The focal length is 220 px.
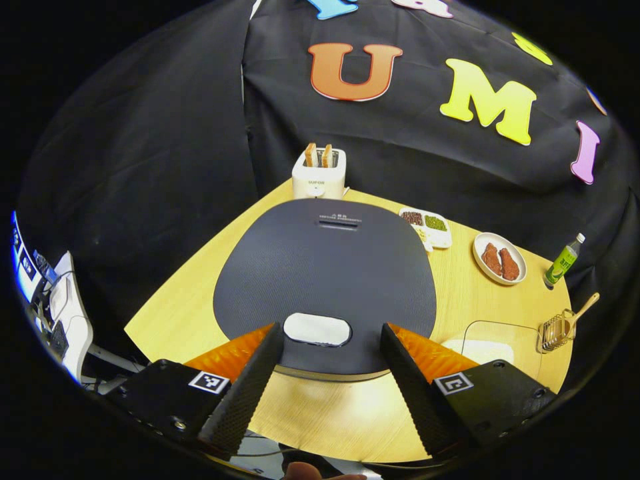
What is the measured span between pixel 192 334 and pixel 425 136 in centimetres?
82.8

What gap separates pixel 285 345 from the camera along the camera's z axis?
0.14 meters

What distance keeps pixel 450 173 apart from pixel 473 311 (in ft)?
1.65

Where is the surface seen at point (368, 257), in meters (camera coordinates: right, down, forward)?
(0.048, 0.020, 0.208)

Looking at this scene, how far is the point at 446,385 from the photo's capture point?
0.181 ft

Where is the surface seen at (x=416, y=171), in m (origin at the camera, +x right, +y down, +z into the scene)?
(0.314, -0.264, 0.622)

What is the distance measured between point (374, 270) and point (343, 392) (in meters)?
0.22

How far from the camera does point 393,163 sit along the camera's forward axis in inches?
25.12

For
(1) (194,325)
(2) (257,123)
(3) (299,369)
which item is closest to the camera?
(3) (299,369)

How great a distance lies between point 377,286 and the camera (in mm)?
181

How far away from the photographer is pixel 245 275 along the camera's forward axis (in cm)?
19.1

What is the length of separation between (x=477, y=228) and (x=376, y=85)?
683 mm

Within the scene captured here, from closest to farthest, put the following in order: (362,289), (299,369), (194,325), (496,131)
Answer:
(299,369) < (362,289) < (194,325) < (496,131)

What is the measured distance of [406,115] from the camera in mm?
514

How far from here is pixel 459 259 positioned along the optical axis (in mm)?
446

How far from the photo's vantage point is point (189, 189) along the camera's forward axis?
0.68 meters

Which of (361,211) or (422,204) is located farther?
(422,204)

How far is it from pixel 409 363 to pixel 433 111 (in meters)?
0.71

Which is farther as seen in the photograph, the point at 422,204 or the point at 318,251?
the point at 422,204

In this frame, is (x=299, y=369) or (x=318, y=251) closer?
(x=299, y=369)

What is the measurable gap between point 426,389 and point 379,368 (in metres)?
0.07

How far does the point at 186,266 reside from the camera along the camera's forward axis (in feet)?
1.37

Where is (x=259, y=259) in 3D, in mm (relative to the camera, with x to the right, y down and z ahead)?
(-60, 22, 206)
